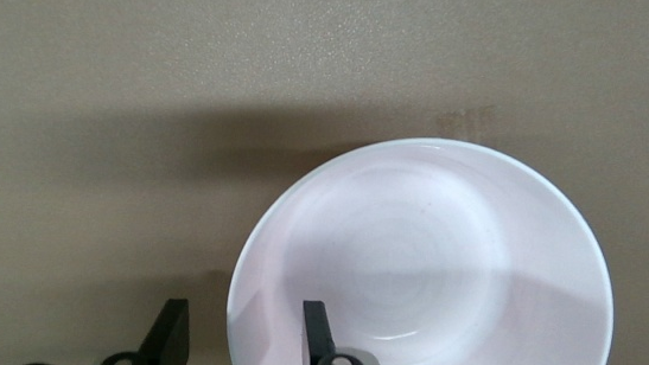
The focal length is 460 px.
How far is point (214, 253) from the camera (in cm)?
18.8
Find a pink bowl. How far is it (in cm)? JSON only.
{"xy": [424, 266], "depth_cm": 18.1}
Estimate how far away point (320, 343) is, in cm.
13.0
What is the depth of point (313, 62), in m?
0.176
